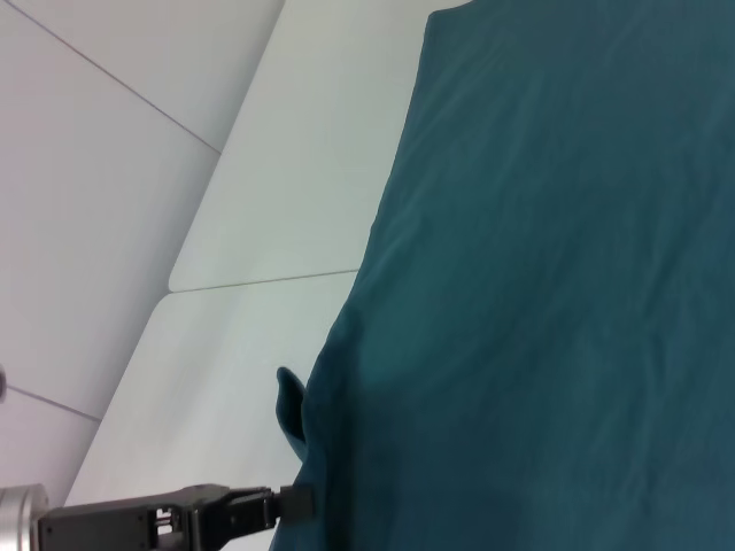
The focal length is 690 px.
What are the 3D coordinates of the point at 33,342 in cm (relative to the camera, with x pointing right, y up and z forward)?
(-38.4, -7.4, 79.1)

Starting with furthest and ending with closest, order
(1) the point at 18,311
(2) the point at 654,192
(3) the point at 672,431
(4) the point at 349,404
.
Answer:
(1) the point at 18,311, (4) the point at 349,404, (2) the point at 654,192, (3) the point at 672,431

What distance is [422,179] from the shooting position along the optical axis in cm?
58.0

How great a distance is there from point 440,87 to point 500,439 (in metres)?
0.345

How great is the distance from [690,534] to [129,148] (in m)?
0.768

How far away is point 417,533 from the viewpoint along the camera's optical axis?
1.377 ft

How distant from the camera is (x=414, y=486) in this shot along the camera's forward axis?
1.433ft

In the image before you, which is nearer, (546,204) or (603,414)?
(603,414)

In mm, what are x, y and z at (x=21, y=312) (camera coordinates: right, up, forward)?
(-394, -40, 782)

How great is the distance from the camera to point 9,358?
77.3 cm

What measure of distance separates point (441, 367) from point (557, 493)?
0.397 feet

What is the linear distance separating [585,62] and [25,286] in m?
0.632

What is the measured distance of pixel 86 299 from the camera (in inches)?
32.76

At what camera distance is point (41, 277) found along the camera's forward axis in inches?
31.46

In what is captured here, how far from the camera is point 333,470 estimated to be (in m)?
0.490

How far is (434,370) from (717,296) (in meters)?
0.182

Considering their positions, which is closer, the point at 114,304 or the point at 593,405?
the point at 593,405

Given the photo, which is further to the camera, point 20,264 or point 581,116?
point 20,264

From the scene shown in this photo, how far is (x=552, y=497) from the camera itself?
371 millimetres

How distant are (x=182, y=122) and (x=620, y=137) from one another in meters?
0.635

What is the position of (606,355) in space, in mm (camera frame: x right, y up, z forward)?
(129, -43, 389)

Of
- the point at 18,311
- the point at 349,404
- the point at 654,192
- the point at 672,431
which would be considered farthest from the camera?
the point at 18,311

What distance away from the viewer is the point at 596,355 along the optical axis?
0.393m
